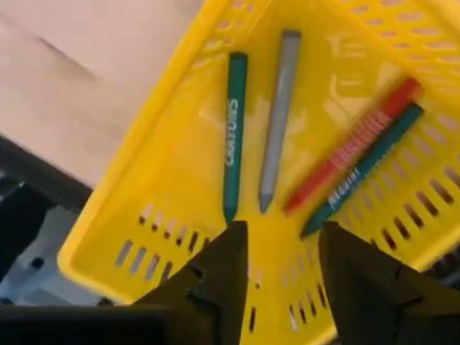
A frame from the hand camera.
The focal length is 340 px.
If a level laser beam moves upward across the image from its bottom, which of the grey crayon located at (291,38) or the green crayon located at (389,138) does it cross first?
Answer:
the green crayon
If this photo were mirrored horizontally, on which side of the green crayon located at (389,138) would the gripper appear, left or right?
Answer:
right
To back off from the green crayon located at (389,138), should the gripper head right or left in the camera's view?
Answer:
left
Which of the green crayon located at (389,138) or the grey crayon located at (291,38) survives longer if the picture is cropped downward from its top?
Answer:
the green crayon
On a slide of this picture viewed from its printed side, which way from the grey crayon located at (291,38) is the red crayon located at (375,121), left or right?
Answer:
right
